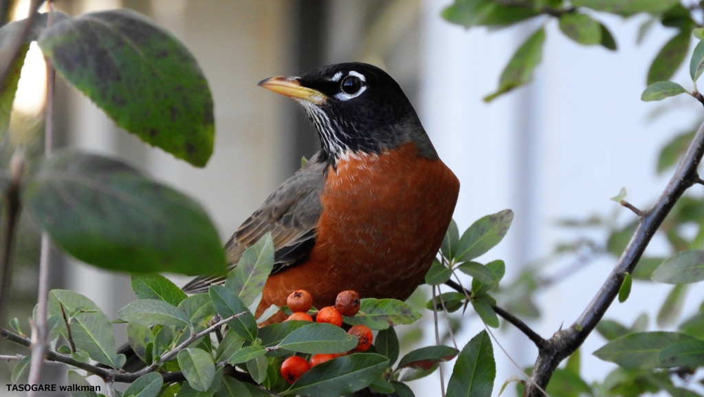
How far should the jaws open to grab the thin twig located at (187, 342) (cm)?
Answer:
0.2 centimeters
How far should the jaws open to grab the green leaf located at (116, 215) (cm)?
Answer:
2.8 centimeters
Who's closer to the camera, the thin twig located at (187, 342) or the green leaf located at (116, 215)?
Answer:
the green leaf
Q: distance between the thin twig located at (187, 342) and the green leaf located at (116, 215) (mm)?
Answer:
96 millimeters
